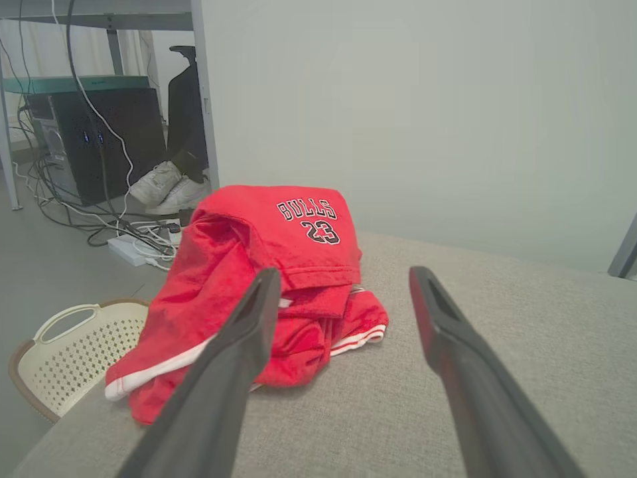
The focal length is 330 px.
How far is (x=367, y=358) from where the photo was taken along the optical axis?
0.264 m

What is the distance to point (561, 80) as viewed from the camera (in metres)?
0.554

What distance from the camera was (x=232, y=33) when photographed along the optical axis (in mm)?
734

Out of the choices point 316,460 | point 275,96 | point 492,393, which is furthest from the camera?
point 275,96

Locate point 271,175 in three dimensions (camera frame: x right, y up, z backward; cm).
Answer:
(-11.4, 15.8, -84.7)

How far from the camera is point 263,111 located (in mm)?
785

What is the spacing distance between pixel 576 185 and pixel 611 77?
0.199 metres

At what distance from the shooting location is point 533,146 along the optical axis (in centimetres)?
61.2

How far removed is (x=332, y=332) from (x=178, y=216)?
4.193ft

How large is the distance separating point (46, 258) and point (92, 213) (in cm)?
33.8

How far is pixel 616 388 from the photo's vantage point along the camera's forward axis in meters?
0.226

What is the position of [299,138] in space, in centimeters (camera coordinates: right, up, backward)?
(-4.1, 23.3, -78.1)

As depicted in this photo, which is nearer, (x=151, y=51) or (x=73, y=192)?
(x=73, y=192)

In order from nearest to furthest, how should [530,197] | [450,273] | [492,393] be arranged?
[492,393] → [450,273] → [530,197]

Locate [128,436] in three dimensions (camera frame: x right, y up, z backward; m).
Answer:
(-0.128, -0.133, -0.223)

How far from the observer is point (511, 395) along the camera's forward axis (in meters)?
0.057

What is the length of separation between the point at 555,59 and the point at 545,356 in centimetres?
56.2

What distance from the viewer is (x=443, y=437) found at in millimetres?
202

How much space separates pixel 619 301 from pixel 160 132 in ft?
5.641

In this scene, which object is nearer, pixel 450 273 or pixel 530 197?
pixel 450 273

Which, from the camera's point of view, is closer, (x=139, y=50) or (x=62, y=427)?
(x=62, y=427)

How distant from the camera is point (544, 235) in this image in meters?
0.667
